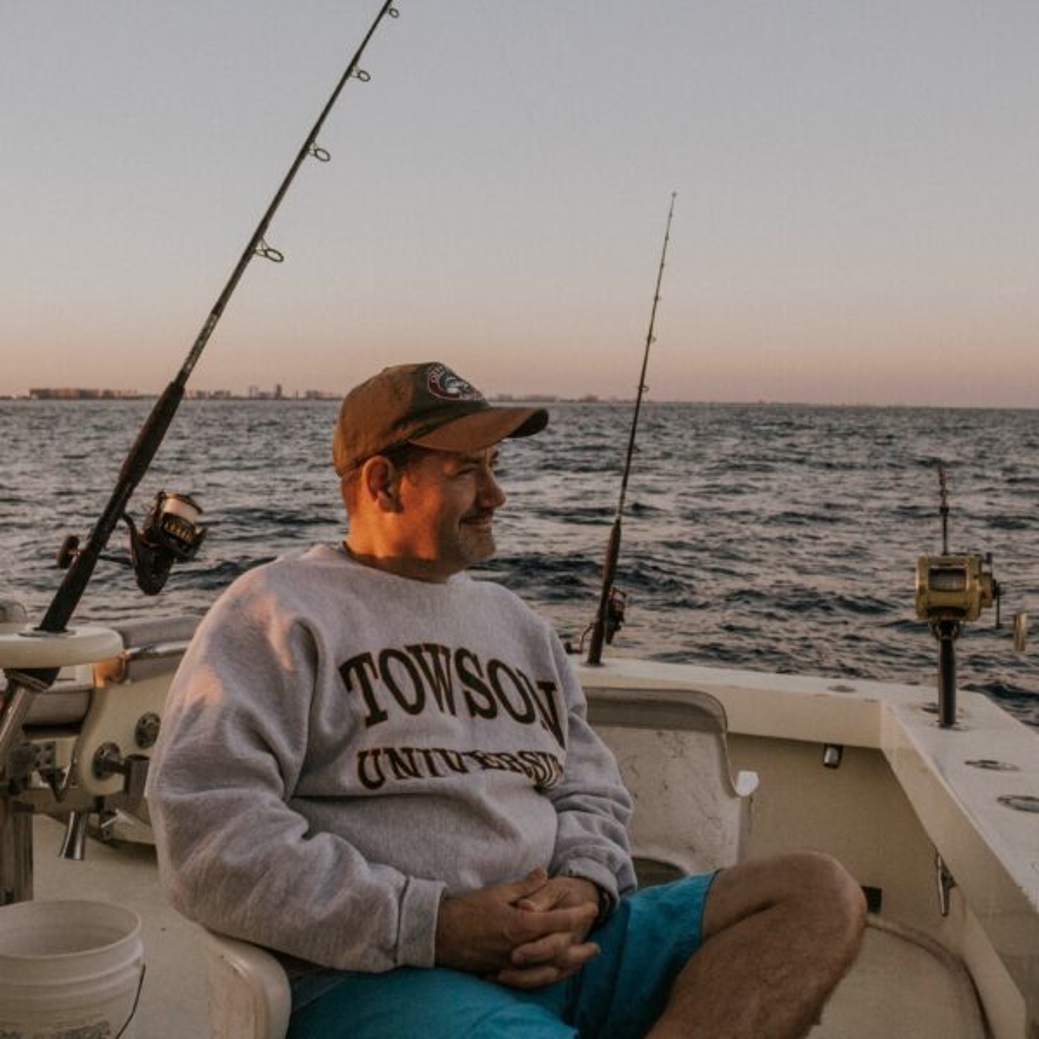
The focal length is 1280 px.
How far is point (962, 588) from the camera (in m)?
2.75
